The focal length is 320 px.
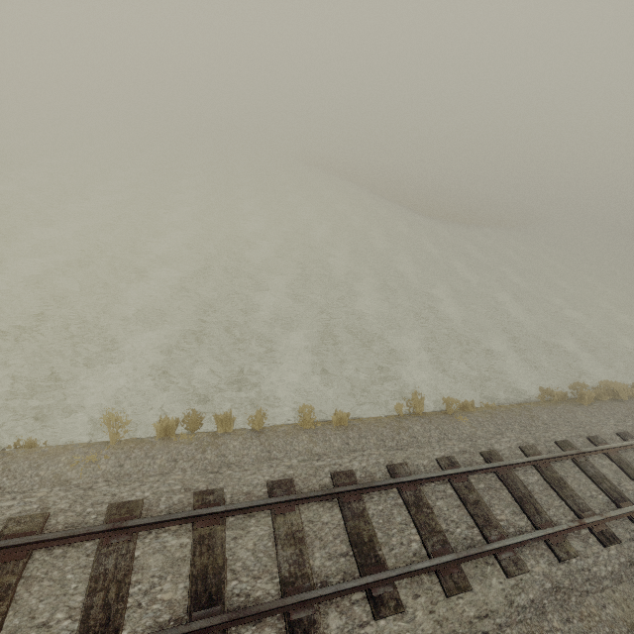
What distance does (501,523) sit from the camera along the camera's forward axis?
6.92 m

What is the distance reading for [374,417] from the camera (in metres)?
9.57

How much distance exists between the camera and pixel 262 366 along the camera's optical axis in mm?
10906

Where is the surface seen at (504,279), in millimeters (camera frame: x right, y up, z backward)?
(14342, 2838, -24219)

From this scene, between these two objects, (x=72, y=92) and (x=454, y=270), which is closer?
(x=454, y=270)

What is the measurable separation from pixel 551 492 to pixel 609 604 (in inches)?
82.8

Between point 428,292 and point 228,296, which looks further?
point 428,292

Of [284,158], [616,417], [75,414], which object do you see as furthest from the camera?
[284,158]

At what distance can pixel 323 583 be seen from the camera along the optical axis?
5363 millimetres

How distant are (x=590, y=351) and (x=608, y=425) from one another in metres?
8.18

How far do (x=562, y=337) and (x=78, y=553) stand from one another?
2174cm

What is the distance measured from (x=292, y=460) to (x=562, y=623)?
224 inches

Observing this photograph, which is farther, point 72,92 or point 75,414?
point 72,92

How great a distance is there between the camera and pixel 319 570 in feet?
18.1

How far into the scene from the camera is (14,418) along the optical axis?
7.76 meters

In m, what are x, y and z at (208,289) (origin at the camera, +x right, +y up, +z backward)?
(-4.96, 1.25, -14.51)

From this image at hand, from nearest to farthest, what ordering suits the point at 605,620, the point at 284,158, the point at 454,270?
the point at 605,620
the point at 454,270
the point at 284,158

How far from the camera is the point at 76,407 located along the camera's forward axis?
8305 millimetres

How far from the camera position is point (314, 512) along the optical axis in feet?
20.7

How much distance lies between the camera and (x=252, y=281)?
15938 millimetres

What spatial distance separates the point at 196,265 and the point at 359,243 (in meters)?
13.0
